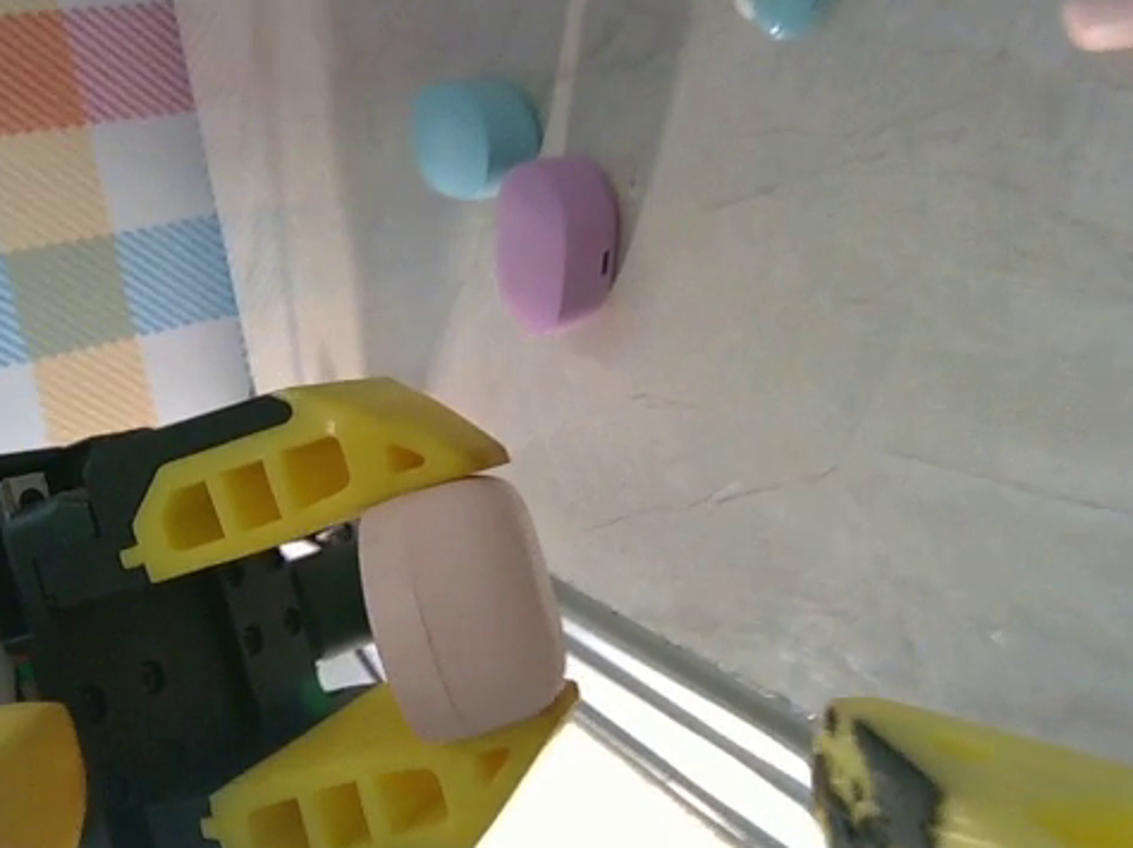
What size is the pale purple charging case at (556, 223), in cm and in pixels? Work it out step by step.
Actual span ≈ 5.6 cm
Endpoints: (556, 158), (556, 330)
Span in pixels = 330 − 158 = 172 px
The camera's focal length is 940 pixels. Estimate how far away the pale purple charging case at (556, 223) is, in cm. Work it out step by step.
Distance from the camera = focal length × actual span / span in pixels = 940 × 5.6 / 172 = 30.6 cm
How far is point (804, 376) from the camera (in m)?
0.253
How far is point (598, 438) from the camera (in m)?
0.349
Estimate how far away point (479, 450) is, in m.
0.158
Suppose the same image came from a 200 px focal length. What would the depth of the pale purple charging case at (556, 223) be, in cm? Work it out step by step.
Distance from the camera = focal length × actual span / span in pixels = 200 × 5.6 / 172 = 6.5 cm
